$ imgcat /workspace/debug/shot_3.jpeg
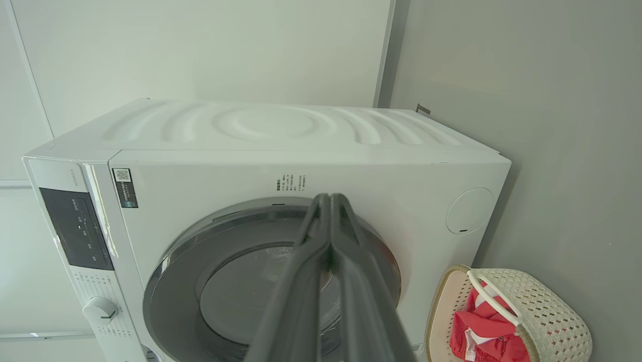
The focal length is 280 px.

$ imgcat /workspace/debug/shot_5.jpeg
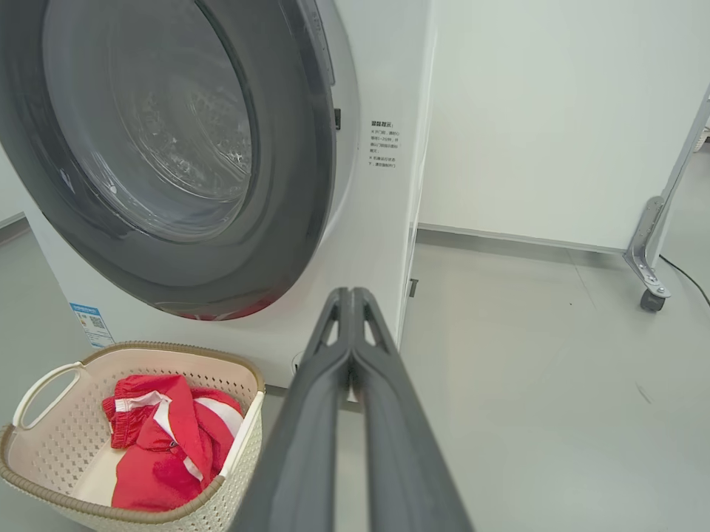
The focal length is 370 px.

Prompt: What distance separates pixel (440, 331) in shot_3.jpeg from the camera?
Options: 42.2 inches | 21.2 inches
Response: 21.2 inches

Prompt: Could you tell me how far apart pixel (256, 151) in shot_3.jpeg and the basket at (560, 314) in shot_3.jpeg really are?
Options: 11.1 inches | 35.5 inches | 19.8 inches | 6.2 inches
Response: 19.8 inches

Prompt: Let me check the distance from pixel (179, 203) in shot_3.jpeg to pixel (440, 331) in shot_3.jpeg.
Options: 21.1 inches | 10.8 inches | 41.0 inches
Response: 21.1 inches

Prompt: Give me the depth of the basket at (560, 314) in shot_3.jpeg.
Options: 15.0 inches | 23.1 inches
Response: 15.0 inches

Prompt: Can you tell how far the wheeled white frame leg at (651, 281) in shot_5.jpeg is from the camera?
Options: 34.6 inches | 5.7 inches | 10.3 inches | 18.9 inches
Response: 34.6 inches

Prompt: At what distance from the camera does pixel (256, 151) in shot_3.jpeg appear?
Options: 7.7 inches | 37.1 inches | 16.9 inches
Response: 16.9 inches

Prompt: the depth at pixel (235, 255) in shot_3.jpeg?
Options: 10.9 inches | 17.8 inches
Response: 17.8 inches

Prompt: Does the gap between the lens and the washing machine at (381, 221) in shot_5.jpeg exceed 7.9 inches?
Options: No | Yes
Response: Yes

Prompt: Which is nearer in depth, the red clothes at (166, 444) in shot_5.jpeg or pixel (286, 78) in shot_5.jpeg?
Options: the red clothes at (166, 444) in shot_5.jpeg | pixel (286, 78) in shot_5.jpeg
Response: pixel (286, 78) in shot_5.jpeg

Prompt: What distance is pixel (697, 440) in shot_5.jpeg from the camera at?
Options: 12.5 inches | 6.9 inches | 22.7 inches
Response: 22.7 inches

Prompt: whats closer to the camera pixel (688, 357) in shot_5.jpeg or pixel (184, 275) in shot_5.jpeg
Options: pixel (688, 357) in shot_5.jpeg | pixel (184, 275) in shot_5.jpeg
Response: pixel (184, 275) in shot_5.jpeg

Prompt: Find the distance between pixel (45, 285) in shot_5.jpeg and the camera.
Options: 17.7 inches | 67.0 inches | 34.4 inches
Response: 34.4 inches

